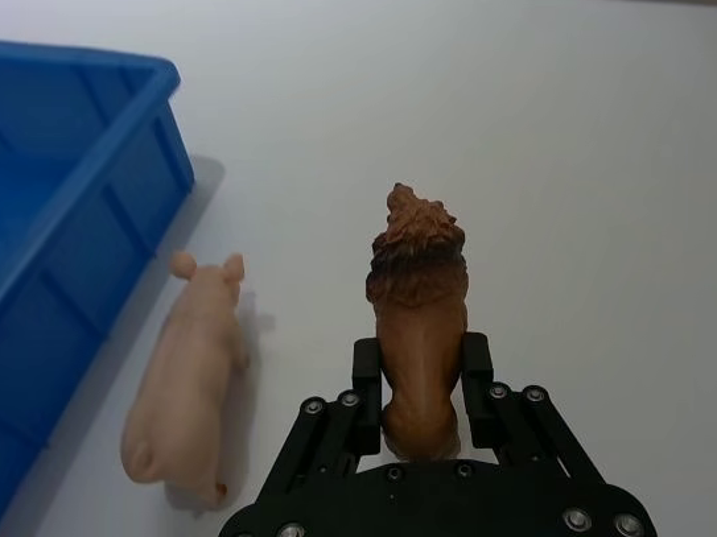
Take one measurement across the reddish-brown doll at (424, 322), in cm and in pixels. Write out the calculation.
Physical span ~ 2.8 cm
Edge pixels: (376, 322), (466, 322)
Span in pixels = 466 - 376 = 90 px
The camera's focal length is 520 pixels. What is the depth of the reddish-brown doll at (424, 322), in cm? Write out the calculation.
Depth = focal length * physical span / span in pixels = 520 * 2.8 / 90 = 16.2 cm
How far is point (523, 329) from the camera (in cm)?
24.2
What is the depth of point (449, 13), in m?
0.421
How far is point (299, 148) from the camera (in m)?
0.324
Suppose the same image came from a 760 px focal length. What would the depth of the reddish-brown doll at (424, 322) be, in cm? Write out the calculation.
Depth = focal length * physical span / span in pixels = 760 * 2.8 / 90 = 23.6 cm
